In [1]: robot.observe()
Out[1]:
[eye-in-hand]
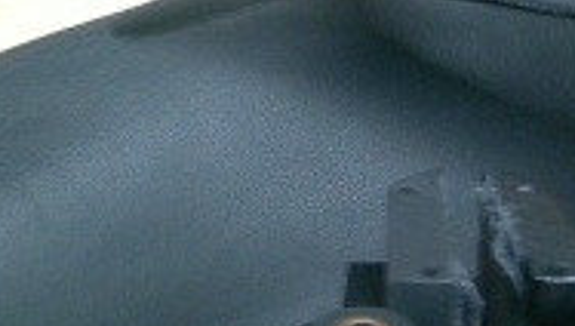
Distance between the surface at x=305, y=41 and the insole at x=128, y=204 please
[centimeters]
6.3
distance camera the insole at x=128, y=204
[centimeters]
16.6
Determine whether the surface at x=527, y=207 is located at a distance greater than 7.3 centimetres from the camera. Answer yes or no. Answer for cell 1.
Yes
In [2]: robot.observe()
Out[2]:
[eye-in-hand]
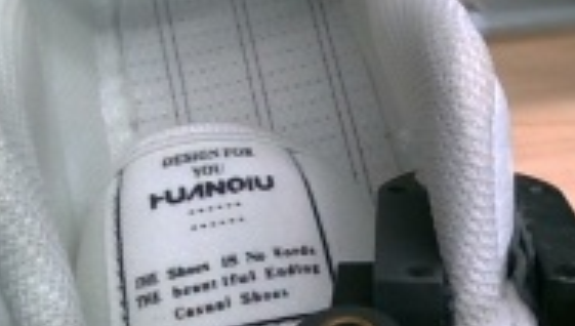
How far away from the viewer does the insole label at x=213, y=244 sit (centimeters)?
13.8
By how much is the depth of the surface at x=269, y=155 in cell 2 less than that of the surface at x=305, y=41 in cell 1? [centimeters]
3.0
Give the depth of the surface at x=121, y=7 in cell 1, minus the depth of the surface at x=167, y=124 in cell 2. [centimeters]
2.7
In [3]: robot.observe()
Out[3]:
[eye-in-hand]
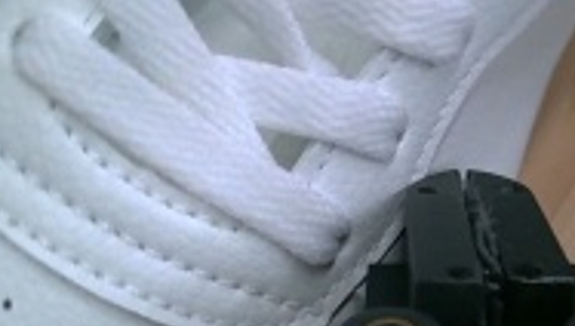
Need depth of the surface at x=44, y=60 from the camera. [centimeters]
10.2
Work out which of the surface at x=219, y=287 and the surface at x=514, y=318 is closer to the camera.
surface at x=514, y=318
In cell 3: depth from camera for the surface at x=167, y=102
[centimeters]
10.2
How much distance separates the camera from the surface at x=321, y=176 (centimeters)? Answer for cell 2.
15.0
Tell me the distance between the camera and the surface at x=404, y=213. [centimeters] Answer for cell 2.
9.5
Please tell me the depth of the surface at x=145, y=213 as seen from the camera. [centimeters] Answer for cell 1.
16.6
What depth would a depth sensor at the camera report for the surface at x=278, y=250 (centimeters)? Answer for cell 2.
13.5
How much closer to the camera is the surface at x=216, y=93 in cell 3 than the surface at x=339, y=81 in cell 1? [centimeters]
7.8
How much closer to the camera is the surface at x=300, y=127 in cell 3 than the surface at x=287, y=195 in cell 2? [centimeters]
4.2
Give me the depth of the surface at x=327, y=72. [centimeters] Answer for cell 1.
18.2
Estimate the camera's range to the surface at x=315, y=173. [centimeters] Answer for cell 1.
17.3
